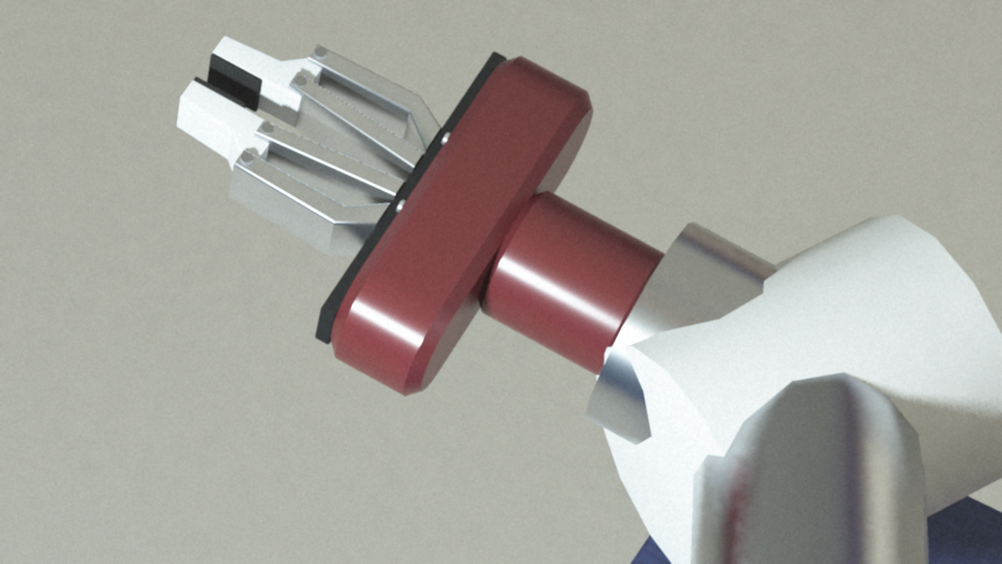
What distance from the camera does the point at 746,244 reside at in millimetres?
2756

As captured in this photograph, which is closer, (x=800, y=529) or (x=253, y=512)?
(x=800, y=529)

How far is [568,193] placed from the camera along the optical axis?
9.112 ft

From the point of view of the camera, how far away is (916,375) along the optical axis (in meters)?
1.498

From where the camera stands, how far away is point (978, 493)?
2643mm

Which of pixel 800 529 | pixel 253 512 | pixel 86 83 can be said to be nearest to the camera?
pixel 800 529

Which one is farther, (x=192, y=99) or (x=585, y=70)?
(x=585, y=70)

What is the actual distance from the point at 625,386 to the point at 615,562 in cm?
109.9

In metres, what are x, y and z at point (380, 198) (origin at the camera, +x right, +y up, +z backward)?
(-0.044, 0.030, -1.552)

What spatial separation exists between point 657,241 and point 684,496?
1.238 m

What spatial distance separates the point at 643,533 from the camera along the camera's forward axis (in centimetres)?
262.0

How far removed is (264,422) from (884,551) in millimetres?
1278

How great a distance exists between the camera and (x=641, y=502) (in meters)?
1.563

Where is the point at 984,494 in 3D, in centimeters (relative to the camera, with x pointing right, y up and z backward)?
(29.9, -13.2, -264.3)

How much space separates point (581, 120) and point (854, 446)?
0.183 meters

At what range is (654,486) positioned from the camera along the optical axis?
5.067 feet

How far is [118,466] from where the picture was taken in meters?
2.640

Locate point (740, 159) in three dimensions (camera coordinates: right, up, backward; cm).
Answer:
(15.7, 8.0, -279.8)

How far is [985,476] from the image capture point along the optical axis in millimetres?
1537

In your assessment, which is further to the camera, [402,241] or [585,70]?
[585,70]

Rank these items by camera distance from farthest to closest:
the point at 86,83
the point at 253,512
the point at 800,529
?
the point at 86,83 → the point at 253,512 → the point at 800,529

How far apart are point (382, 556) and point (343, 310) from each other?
1098 millimetres

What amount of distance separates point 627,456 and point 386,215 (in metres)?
0.124
